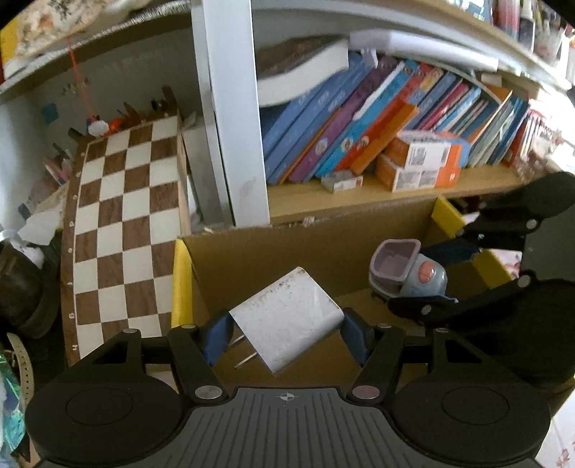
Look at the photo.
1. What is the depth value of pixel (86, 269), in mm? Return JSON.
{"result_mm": 204}
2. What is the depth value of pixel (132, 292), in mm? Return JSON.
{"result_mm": 204}
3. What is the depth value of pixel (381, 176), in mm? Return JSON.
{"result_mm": 384}
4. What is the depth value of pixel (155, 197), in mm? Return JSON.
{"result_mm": 233}
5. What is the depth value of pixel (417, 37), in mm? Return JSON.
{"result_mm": 181}
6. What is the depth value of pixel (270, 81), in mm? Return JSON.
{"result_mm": 237}
